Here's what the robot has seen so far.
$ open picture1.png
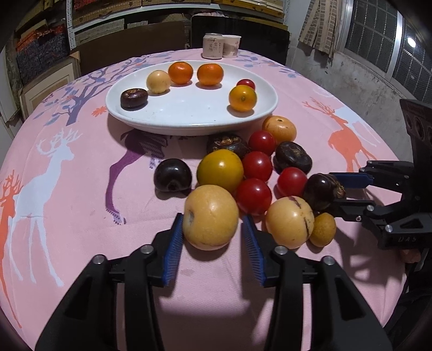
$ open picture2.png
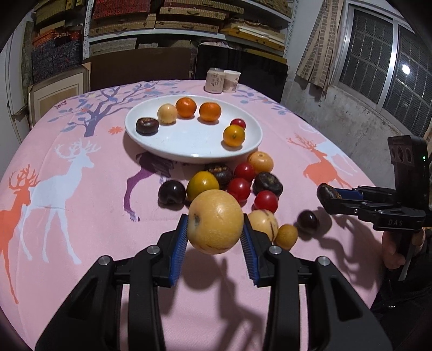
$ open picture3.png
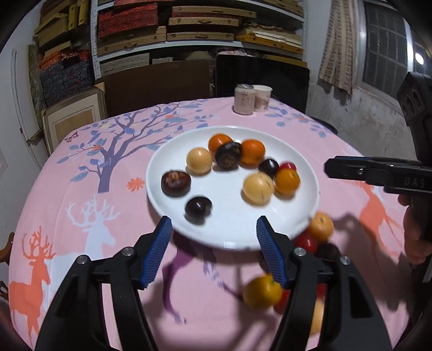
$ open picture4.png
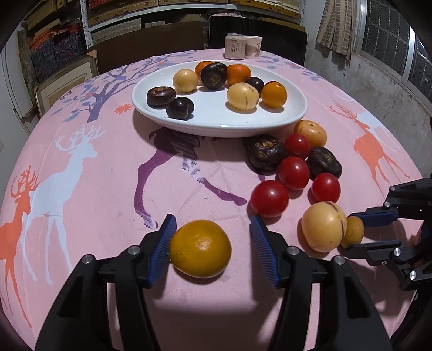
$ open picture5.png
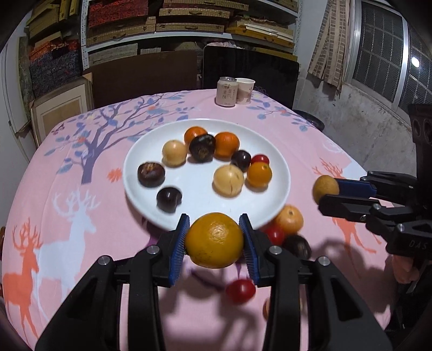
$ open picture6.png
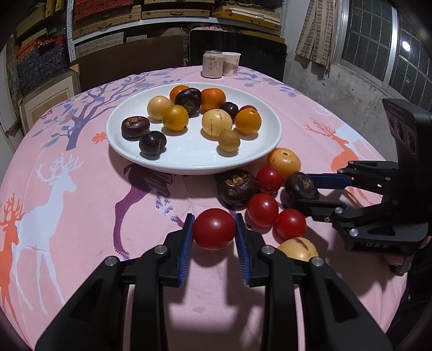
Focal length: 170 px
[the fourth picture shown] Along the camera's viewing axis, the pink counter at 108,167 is 15 cm out.
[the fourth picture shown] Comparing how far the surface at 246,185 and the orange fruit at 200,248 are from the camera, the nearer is the orange fruit at 200,248.
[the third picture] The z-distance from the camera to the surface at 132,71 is 93 cm.
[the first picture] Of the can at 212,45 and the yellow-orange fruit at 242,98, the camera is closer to the yellow-orange fruit.
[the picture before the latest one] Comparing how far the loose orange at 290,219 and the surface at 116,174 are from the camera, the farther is the surface at 116,174.
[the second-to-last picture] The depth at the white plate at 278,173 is 26 cm.
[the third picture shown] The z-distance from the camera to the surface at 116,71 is 91 cm.
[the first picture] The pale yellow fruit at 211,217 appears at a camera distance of 9 cm.
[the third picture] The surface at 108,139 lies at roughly 36 cm from the camera.
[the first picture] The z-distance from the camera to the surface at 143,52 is 89 cm.
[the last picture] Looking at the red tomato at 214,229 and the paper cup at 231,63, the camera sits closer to the red tomato.
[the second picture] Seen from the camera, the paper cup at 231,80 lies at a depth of 54 cm.
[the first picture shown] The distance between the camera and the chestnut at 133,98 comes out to 19 cm.
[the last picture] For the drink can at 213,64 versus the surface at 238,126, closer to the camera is the surface at 238,126.
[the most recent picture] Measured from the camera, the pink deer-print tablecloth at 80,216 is 13 cm away.
